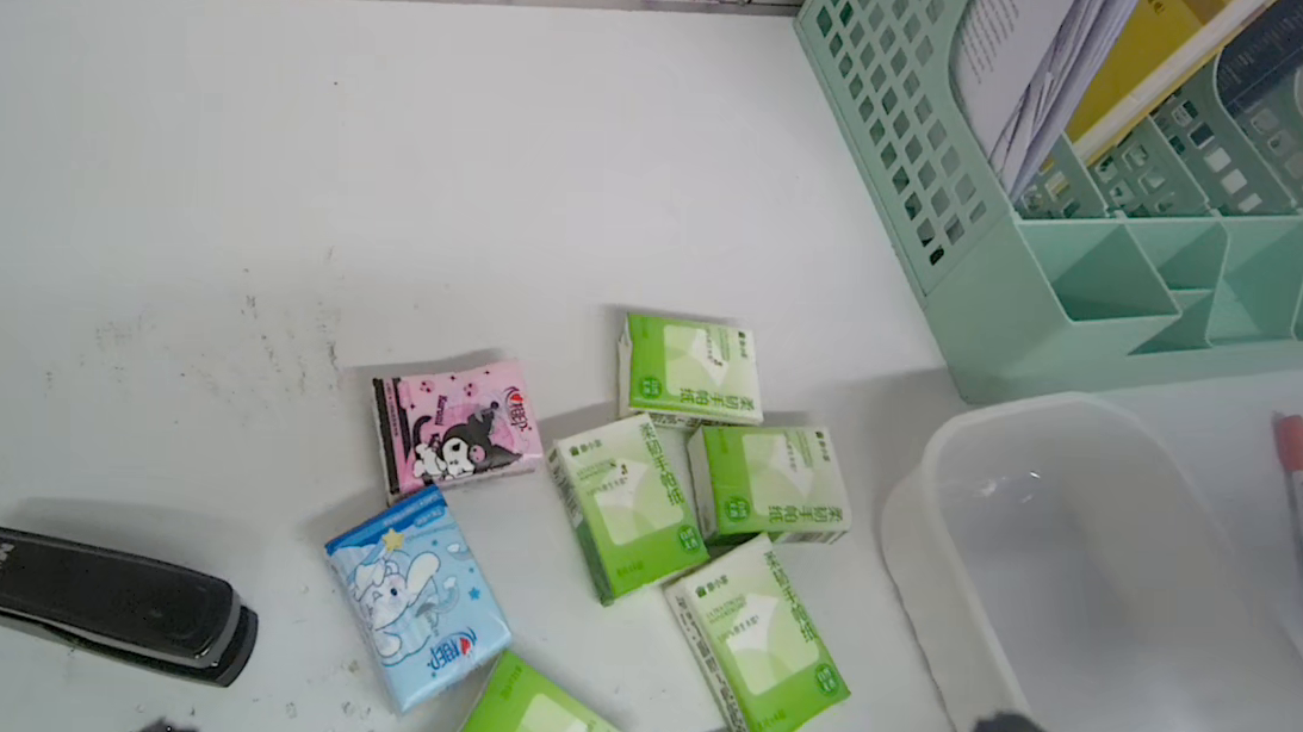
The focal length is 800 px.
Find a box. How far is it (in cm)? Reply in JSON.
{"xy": [743, 618], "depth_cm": 37.2}
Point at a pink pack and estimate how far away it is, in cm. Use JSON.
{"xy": [457, 423], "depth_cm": 37.9}
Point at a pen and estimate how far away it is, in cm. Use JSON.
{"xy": [1291, 439], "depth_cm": 53.8}
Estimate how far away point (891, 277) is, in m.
0.54
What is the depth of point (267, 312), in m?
0.42
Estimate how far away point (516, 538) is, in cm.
38.9
